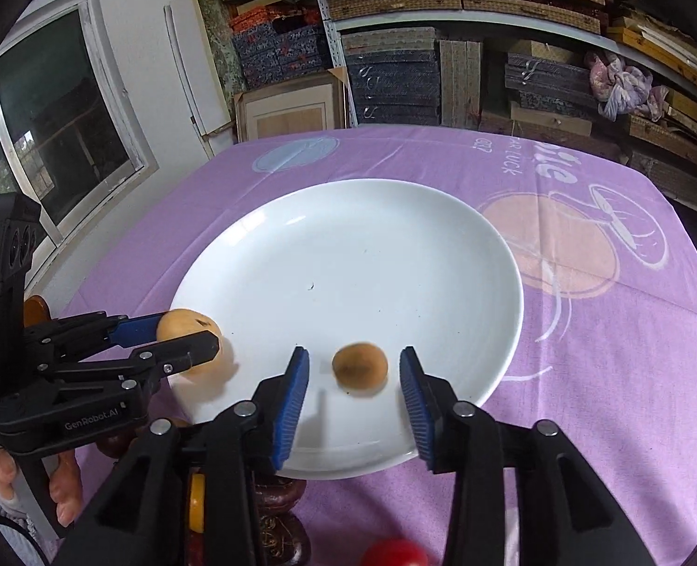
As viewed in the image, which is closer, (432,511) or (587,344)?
(432,511)

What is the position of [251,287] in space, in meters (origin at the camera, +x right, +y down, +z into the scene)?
(-0.084, 0.004, 0.237)

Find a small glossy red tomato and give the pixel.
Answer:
[393,560]

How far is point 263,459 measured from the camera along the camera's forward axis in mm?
63

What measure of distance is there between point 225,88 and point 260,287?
1534 millimetres

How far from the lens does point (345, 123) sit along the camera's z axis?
110.5cm

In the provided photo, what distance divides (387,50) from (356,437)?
1274mm

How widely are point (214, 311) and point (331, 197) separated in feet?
0.508

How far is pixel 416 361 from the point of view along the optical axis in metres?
0.105

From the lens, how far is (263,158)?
1.629ft

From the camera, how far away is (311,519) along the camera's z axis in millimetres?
117

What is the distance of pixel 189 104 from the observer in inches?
41.86

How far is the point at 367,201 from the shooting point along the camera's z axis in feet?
0.879

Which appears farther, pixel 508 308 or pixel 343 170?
pixel 343 170

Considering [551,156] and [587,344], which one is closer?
[587,344]

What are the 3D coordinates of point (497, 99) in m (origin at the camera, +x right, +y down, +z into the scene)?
(0.610, -0.762, 0.885)

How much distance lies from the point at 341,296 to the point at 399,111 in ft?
3.843

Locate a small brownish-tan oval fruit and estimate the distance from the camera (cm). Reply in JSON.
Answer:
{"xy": [360, 367], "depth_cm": 14.6}

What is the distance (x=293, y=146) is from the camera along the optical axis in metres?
0.506
